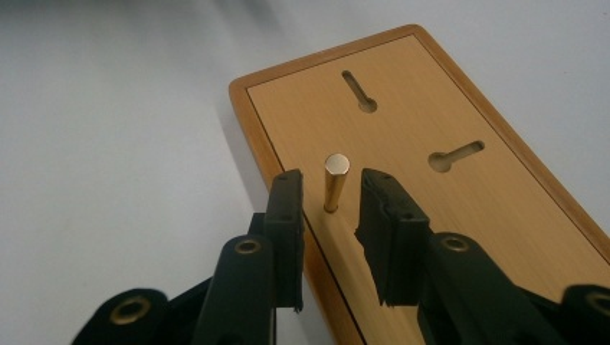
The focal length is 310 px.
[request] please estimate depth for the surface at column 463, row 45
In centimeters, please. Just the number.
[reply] 20.4
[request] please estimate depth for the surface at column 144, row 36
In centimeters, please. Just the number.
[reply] 20.1
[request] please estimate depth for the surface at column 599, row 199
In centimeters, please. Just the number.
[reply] 16.1
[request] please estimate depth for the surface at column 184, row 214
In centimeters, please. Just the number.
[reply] 15.2
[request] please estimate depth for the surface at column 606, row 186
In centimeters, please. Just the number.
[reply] 16.4
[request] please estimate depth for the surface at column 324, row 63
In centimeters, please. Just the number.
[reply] 18.3
